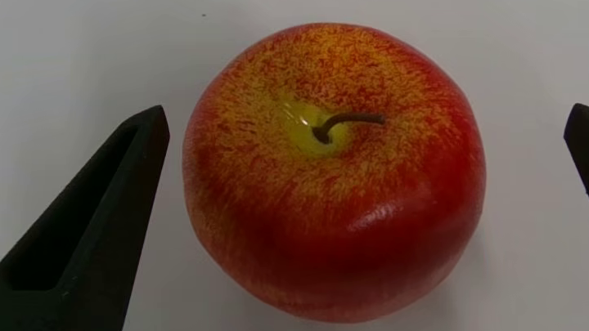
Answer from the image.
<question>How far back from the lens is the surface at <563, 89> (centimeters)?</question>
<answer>20.5</answer>
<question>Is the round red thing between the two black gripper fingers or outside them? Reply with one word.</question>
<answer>Between</answer>
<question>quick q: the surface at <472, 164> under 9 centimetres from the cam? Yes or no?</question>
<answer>No</answer>
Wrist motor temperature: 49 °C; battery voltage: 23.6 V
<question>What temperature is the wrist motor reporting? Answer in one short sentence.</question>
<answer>The wrist motor is reporting 49 °C.</answer>
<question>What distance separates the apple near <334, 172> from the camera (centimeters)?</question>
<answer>12.0</answer>
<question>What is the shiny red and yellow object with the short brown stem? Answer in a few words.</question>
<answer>An apple, real or artificial</answer>
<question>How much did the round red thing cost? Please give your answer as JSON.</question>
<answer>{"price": null, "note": "can't tell the price from the photo"}</answer>
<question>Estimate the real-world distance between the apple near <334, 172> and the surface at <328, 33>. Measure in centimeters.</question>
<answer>4.1</answer>
